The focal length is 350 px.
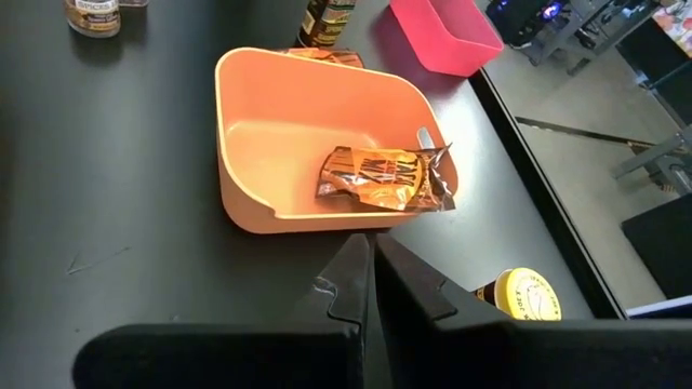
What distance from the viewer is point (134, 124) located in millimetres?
294

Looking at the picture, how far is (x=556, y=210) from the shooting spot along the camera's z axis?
477mm

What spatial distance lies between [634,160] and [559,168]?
0.750 m

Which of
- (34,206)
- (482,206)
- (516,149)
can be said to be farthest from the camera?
(516,149)

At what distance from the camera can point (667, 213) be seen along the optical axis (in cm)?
202.9

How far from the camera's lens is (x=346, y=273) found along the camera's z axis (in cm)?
7.7

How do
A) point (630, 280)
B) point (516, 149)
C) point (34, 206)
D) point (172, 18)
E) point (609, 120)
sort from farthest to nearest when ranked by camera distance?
point (609, 120), point (630, 280), point (516, 149), point (172, 18), point (34, 206)

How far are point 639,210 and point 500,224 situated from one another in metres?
2.776

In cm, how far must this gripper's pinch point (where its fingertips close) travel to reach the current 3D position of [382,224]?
21.5

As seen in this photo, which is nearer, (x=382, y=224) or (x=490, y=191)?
(x=382, y=224)

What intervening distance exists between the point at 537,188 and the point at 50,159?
1.788ft

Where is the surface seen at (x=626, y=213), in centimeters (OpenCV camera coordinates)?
(190.8, 15.1, 236.8)

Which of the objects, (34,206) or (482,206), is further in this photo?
(482,206)

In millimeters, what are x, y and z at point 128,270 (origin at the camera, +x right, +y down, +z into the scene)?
(-149, 54, 238)

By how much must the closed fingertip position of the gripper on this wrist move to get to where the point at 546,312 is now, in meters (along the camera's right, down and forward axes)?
(0.122, 0.062, 0.122)

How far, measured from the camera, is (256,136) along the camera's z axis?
1.103 feet

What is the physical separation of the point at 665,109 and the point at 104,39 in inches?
206.24

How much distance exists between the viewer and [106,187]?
25.9 cm

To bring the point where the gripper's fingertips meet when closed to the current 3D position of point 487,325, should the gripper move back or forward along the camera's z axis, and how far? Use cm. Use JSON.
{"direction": "back", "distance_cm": 6.4}

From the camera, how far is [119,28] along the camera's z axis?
0.338 m

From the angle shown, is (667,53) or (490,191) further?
(667,53)

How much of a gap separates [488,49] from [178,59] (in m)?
0.430

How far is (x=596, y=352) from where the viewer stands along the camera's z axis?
0.115 ft

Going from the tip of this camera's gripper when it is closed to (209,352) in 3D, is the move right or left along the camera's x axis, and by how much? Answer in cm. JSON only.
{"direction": "left", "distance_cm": 2.4}

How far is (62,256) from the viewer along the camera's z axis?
0.741 ft

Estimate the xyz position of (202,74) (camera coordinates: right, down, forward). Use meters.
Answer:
(-0.146, -0.119, 0.354)
